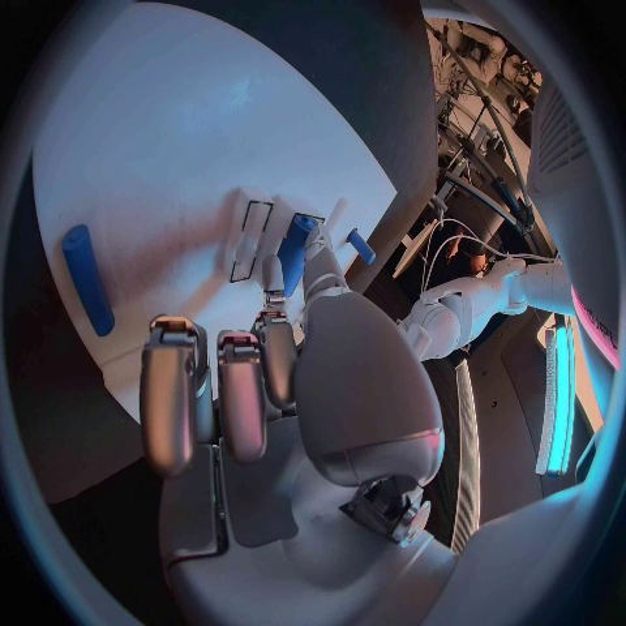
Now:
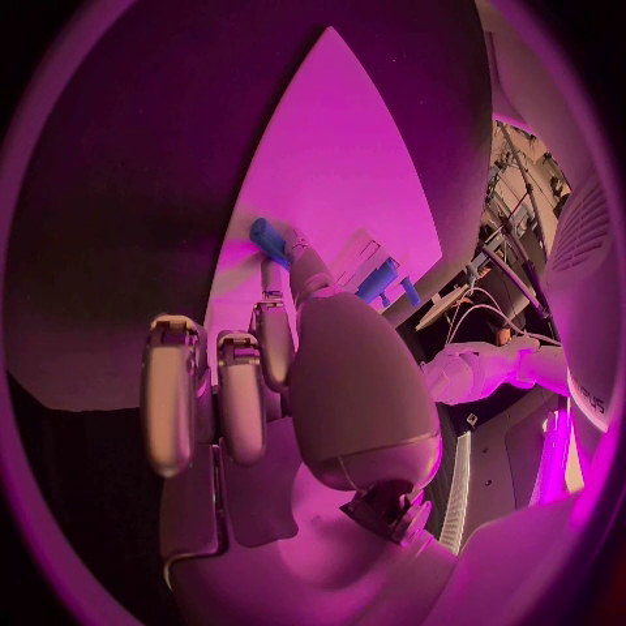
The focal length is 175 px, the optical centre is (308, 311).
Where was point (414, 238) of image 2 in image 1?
[344, 177]
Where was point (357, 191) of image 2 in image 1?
[193, 145]
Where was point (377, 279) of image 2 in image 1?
[292, 253]
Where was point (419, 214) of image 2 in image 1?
[338, 141]
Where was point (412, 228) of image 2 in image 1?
[335, 165]
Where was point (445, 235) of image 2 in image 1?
[394, 166]
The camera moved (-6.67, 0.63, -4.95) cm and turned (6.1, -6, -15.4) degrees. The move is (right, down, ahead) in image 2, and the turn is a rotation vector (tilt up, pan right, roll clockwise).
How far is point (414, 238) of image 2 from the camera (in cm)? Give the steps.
Match in image 1: (344, 177)
Lens distortion: too large to triangulate
Depth ≈ 20.1 cm
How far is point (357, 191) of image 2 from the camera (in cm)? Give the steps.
Match in image 1: (193, 145)
Lens distortion: too large to triangulate
Depth ≈ 11.8 cm
